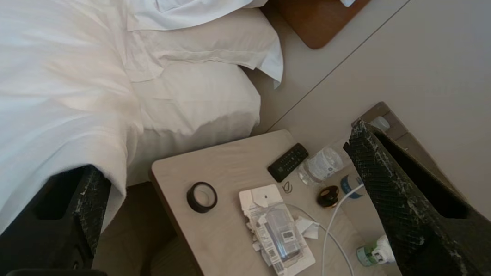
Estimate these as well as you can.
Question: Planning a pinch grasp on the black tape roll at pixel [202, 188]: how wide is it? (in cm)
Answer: 5.5cm

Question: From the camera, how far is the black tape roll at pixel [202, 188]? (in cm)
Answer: 57.0cm

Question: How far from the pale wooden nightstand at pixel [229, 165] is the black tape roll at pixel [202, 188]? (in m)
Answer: 0.112m

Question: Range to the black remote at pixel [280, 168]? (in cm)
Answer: 73.2cm

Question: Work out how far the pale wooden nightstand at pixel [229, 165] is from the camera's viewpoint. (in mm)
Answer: 661mm

